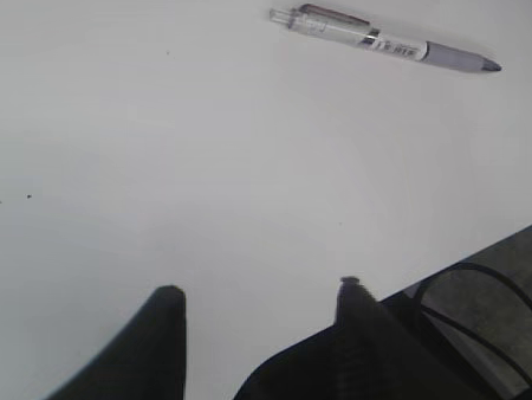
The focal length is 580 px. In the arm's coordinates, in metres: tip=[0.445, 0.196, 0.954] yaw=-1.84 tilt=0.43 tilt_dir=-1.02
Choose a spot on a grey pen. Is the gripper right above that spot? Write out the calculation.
Grey pen: pixel (310, 19)
Spot straight below the gripper: (147, 215)
Error right in the picture ≈ 0.085 m
Error up in the picture ≈ 0.104 m
Picture right, in the arm's axes = (cos(yaw), sin(yaw)) = (cos(-1.84), sin(-1.84)) = (-0.266, -0.964)
Picture up, in the arm's axes = (-sin(yaw), cos(yaw)) = (0.964, -0.266)
Move = error right × picture right + error up × picture up = 0.085 × (-0.266, -0.964) + 0.104 × (0.964, -0.266) = (0.078, -0.110) m
Goal = tip + move = (0.445, 0.196) + (0.078, -0.110) = (0.523, 0.086) m
Distance to move = √(0.078² + (-0.110)²) = 0.135 m
Lined up (within 0.02 m)? 0.135 ≥ 0.02, so no
